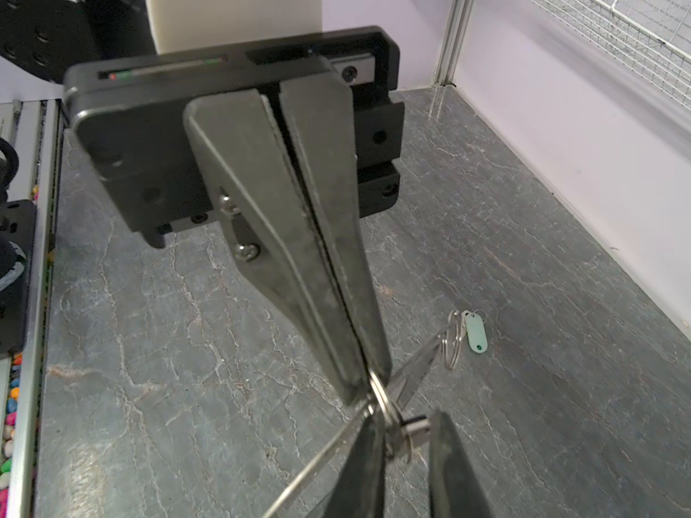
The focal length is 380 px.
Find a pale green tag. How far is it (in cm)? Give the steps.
Pixel: (475, 333)
Edge pixels: (471, 312), (480, 353)
Span in pixels = sqrt((480 - 471)**2 + (353 - 312)**2) = 42 px
True span ~ 4.9 cm
Depth = focal length * true span / span in pixels = 380 * 4.9 / 42 = 44.3 cm
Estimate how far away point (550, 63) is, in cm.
67.1
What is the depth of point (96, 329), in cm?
39.6
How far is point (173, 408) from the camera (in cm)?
36.3
